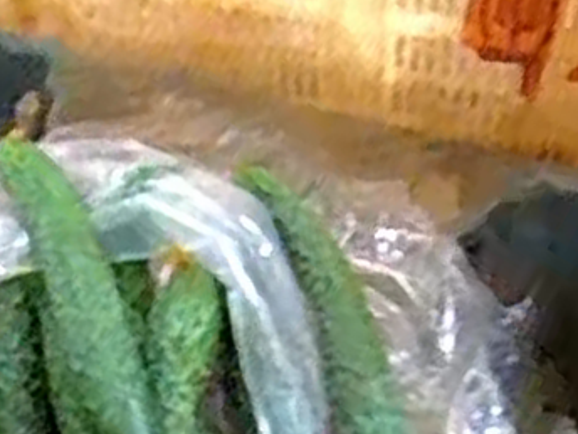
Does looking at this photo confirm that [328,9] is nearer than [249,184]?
No

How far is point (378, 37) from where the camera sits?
86.2 centimetres

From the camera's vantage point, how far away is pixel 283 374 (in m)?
0.62

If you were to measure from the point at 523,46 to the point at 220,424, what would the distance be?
35.9cm

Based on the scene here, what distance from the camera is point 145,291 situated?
668mm

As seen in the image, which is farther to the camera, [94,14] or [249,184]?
[94,14]

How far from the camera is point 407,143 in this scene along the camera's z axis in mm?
762

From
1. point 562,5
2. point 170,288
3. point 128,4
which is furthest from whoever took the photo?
point 128,4

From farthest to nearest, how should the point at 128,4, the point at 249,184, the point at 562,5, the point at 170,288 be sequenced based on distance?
the point at 128,4, the point at 562,5, the point at 249,184, the point at 170,288

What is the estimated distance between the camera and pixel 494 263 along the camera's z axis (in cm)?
77.5

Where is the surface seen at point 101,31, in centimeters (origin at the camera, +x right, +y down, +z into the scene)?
(-13.9, -13.8, 92.4)

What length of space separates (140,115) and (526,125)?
28.4 cm

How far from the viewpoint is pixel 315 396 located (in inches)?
24.30

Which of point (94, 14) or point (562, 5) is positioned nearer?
point (562, 5)

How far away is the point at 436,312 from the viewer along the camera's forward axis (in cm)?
68.5

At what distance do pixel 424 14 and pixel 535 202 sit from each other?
0.16 metres

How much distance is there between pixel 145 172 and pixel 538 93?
0.34 metres

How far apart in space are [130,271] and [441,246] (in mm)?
179

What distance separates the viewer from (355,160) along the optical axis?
76.3cm

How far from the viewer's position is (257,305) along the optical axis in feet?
2.07

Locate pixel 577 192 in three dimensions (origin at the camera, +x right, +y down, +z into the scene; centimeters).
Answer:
(17.6, -1.5, 75.0)

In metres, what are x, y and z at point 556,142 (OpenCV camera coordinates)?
(0.197, -0.055, 0.902)

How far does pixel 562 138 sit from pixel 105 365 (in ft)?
1.46
